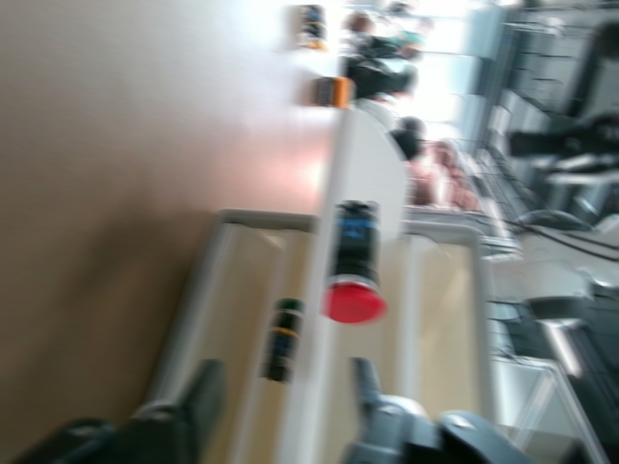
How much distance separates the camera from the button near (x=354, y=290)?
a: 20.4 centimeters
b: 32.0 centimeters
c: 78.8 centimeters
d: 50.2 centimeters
a
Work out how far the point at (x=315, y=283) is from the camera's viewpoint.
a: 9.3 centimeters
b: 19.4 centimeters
b
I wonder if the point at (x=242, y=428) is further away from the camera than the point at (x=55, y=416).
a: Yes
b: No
a
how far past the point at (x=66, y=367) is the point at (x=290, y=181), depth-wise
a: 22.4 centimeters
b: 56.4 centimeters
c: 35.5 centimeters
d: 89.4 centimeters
b
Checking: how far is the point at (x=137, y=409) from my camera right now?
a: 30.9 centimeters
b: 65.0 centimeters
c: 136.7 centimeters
a
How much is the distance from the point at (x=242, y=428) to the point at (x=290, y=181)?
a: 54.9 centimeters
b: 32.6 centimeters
a
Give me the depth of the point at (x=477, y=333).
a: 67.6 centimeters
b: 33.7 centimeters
b
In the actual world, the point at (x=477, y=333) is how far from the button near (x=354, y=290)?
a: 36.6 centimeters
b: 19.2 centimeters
b
